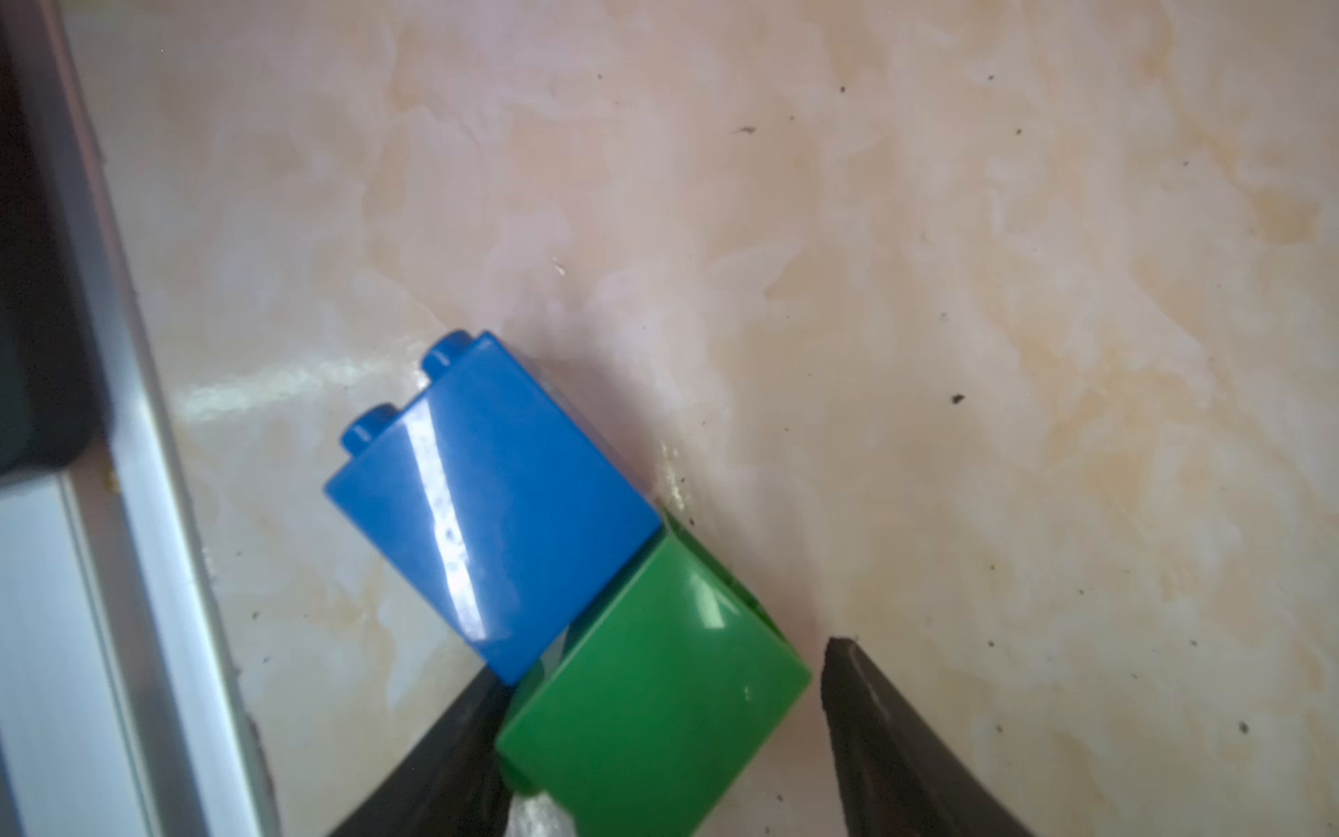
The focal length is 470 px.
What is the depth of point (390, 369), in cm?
9.8
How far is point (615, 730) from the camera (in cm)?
6.9
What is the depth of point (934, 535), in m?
0.11
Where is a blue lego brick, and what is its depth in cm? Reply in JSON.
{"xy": [485, 495], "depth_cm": 6.8}
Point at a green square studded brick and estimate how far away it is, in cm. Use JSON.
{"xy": [634, 734], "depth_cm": 6.9}
